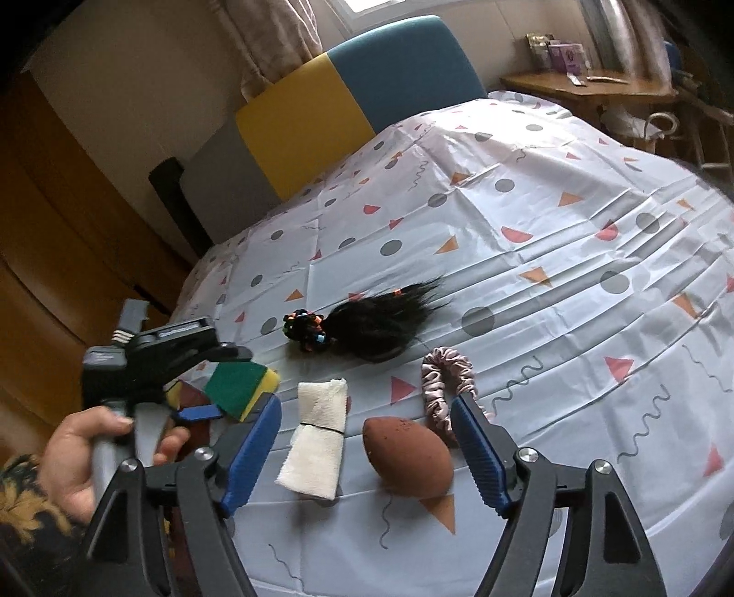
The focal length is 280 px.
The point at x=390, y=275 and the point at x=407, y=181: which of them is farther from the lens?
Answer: point at x=407, y=181
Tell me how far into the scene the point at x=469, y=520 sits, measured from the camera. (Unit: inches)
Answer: 5.7
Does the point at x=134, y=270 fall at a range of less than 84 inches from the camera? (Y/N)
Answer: Y
